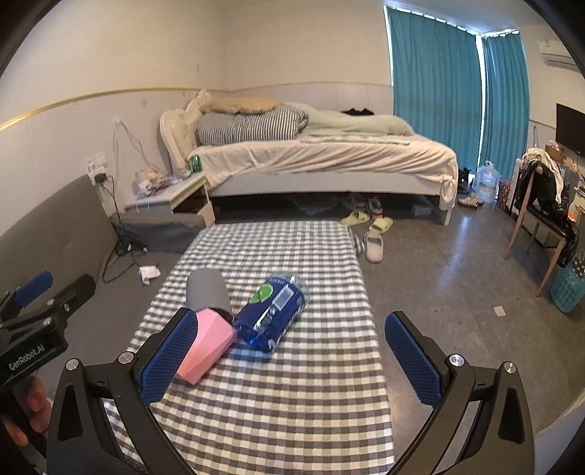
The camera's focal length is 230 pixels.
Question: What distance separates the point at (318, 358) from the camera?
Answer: 0.27 m

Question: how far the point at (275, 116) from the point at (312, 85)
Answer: 1.33 m

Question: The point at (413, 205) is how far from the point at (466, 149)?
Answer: 2.07 m

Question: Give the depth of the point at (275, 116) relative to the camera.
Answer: 1.50 m

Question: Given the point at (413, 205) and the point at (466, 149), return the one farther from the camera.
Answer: The point at (466, 149)

